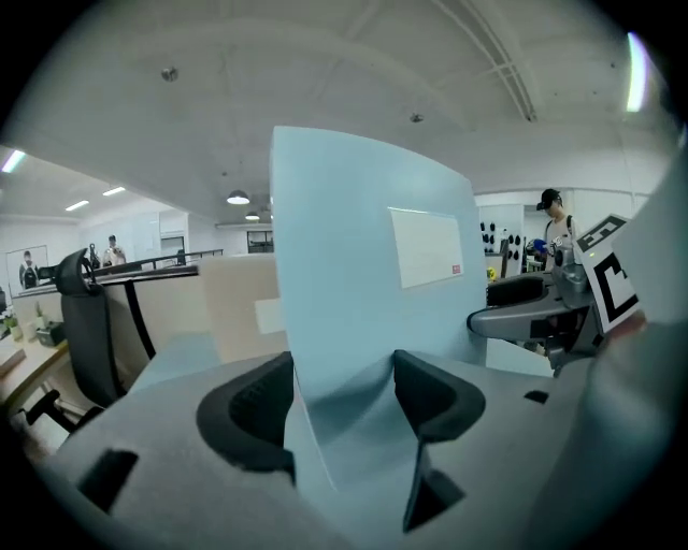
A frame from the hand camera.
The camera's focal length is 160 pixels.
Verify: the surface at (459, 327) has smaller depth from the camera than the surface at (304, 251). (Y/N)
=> N
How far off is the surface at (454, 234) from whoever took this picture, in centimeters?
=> 13.3
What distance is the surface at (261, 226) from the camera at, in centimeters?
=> 666.6
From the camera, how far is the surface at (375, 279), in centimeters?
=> 10.6
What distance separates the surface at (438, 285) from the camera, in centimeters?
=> 12.4
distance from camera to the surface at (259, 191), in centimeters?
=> 484.2
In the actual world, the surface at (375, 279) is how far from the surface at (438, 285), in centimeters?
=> 6.1
